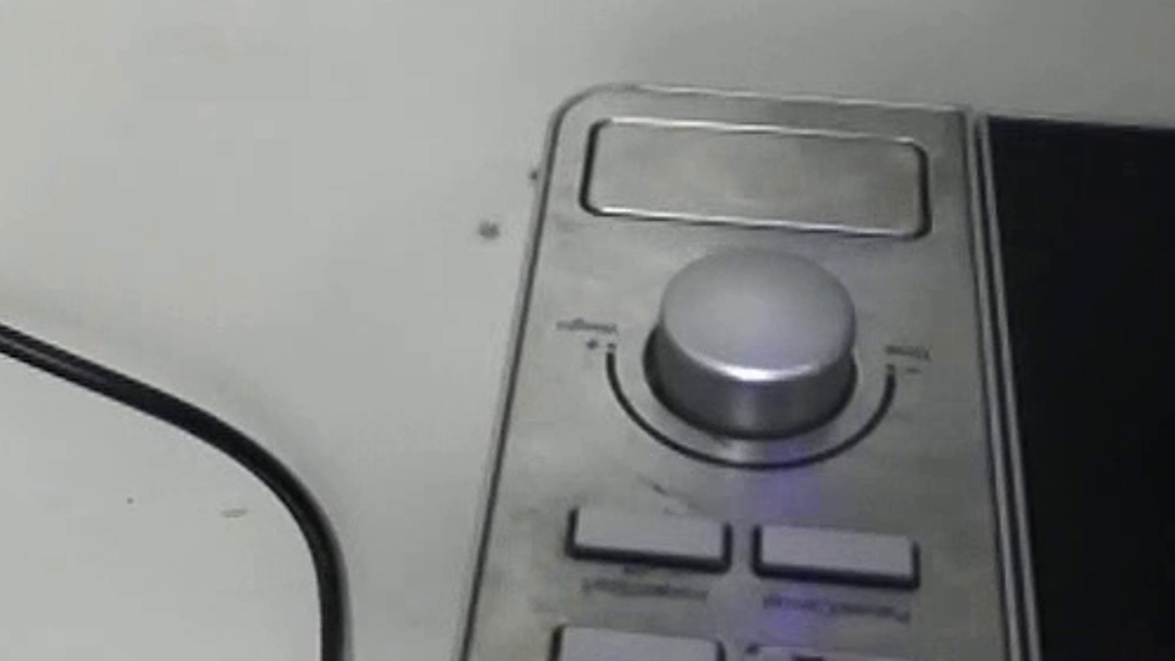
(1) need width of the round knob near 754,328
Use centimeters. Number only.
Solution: 3.1
